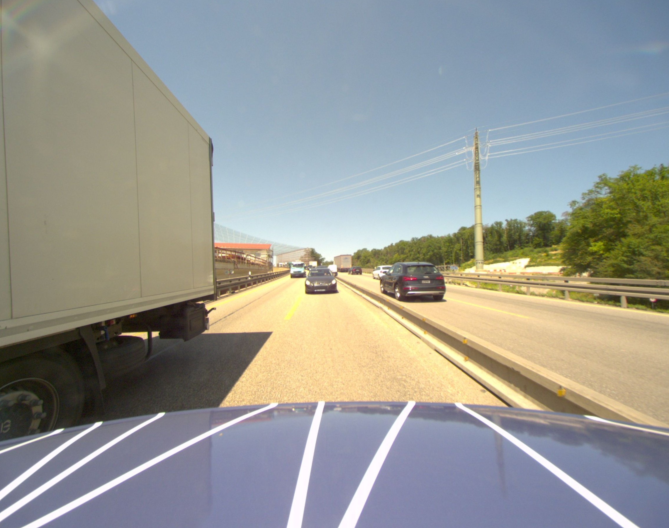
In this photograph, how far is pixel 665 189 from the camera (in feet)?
142

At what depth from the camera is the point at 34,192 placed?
1783mm

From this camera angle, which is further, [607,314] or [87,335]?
[607,314]

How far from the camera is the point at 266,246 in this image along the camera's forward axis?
257 ft

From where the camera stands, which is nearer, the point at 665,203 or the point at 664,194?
the point at 665,203

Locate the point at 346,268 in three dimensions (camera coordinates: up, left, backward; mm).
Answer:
(-1090, -2331, -60059)

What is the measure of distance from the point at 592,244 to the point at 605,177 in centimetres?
1348

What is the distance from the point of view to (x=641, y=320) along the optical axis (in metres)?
7.67

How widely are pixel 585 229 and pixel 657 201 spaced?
59.7 ft

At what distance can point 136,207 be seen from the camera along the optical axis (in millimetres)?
2822

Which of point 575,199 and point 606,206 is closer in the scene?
point 606,206

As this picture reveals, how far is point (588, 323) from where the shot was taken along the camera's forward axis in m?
7.28

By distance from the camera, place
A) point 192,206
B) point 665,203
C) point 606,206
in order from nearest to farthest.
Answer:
point 192,206
point 665,203
point 606,206

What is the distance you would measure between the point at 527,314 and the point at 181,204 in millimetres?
9844

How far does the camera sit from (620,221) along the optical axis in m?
49.8

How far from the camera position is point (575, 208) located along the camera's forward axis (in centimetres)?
6136

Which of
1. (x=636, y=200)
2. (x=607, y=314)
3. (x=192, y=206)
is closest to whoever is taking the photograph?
(x=192, y=206)

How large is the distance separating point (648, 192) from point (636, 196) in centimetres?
437

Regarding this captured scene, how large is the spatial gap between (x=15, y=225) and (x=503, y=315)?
398 inches

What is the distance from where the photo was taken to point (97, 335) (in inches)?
87.1

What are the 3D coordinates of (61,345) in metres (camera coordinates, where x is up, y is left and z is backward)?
(-0.63, 2.10, -1.92)

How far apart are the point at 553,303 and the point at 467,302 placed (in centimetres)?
298

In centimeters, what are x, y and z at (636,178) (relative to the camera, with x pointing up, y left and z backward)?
(1412, -4997, -4741)
